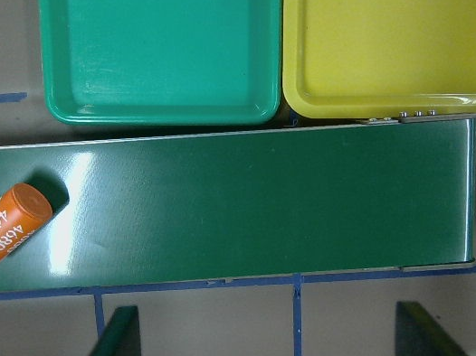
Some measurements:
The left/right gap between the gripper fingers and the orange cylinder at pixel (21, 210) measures 21 cm to the left.
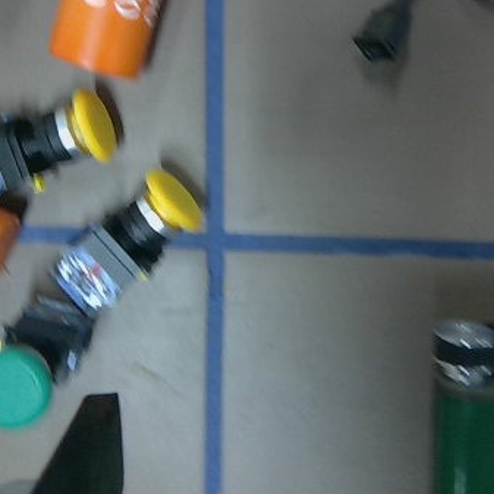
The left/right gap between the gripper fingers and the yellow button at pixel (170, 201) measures 6 cm to the left.
